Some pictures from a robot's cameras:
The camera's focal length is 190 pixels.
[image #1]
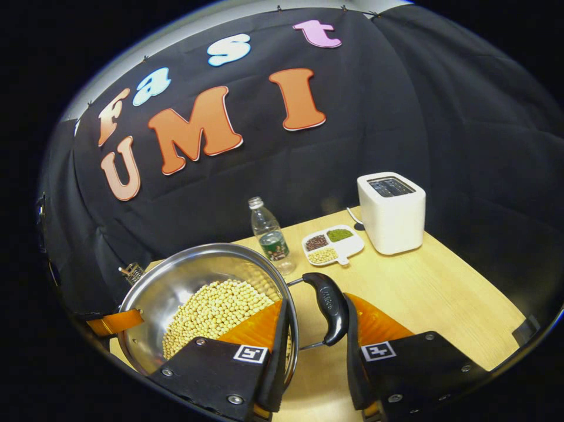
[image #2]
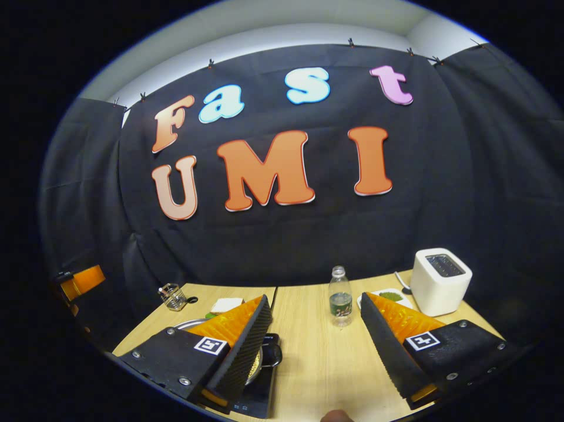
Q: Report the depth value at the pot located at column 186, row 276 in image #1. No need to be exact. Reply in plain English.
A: It's 23 cm away.
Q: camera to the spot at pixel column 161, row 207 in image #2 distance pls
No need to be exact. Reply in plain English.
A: It's about 82 cm away.
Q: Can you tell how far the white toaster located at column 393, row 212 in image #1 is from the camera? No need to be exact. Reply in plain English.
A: Maybe 32 cm.
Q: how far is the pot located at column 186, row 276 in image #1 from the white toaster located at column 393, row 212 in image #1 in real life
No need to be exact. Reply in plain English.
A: Estimated: 39 cm.
